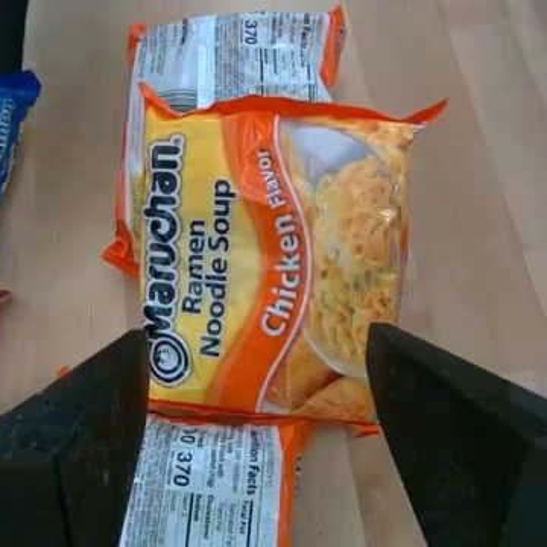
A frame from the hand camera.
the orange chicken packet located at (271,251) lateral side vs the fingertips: Right
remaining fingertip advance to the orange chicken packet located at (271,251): 0.082 meters
